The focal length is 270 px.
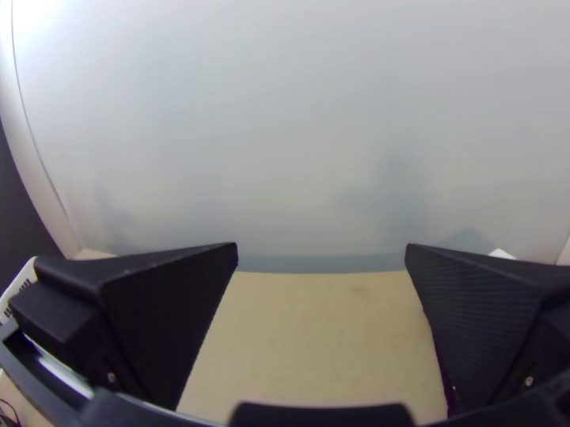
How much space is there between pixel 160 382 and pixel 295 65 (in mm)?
452

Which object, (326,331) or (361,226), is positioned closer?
(326,331)

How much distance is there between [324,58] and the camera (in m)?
0.383

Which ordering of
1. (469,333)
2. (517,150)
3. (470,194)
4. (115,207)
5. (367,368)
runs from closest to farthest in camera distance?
1. (469,333)
2. (367,368)
3. (517,150)
4. (470,194)
5. (115,207)

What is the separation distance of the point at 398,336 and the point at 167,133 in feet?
1.951

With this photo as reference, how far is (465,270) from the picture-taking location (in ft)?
0.203

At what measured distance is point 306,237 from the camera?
624 mm

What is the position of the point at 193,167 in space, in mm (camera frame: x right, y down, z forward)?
(-209, -99, 586)

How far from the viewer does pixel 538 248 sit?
484 mm

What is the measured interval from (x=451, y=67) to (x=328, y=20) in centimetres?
21.7

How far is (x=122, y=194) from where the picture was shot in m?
0.717

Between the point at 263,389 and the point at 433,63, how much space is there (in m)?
0.569

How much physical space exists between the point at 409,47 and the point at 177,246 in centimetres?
76.7

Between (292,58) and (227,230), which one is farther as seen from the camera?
(227,230)

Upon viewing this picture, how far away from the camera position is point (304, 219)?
0.594m

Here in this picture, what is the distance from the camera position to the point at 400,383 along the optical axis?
29.8 centimetres

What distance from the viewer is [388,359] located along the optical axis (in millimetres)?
334

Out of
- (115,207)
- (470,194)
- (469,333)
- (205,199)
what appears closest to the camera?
(469,333)

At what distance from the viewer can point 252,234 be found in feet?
2.167

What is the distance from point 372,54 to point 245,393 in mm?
558

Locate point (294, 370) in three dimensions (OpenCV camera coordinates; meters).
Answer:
(0.007, 0.236, 0.359)

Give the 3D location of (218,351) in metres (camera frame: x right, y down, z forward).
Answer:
(-0.117, 0.234, 0.409)

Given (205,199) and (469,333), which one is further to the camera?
(205,199)
